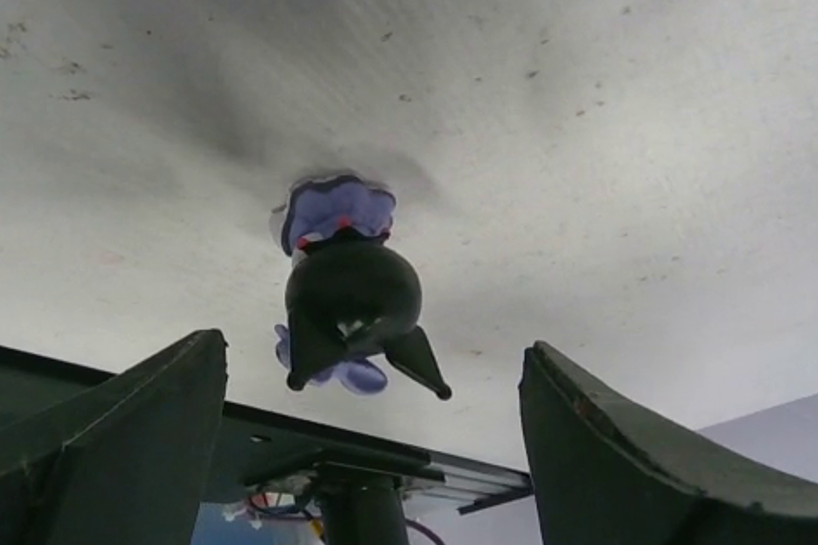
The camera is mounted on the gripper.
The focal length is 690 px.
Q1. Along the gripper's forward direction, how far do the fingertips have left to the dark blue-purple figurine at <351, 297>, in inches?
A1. About 0.6 in along the axis.

